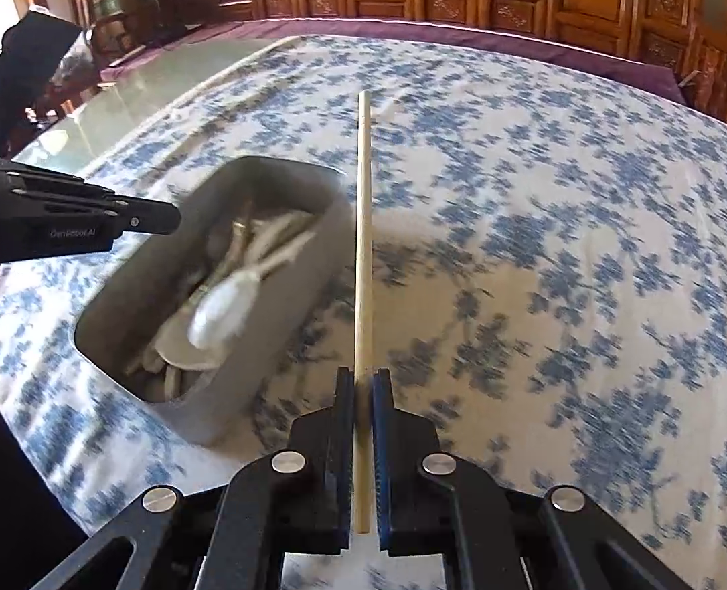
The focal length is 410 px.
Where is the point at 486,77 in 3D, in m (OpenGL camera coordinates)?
(0.180, 0.315, -0.522)

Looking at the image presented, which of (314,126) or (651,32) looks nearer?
(314,126)

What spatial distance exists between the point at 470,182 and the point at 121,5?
76.27 inches

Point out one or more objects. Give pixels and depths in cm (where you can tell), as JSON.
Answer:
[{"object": "pale chopstick", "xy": [363, 231]}, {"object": "tray", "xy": [266, 317], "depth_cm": 23.2}]

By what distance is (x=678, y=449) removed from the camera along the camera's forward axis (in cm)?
18.8

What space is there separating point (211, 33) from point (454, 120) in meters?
1.465

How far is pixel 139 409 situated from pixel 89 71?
6.268 feet

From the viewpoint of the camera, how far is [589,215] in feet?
1.057

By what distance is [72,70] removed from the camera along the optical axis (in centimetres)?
130.5

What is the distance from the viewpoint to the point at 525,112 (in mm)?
447

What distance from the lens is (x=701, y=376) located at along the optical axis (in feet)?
0.702

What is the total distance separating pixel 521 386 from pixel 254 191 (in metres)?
0.264

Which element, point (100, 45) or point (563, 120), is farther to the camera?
point (100, 45)

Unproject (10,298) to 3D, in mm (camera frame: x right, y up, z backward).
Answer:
(-384, -8, -327)

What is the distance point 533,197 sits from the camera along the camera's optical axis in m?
0.342

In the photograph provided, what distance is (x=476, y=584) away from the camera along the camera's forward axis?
0.161ft

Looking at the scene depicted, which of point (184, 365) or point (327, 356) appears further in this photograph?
point (327, 356)

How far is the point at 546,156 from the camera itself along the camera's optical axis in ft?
1.258
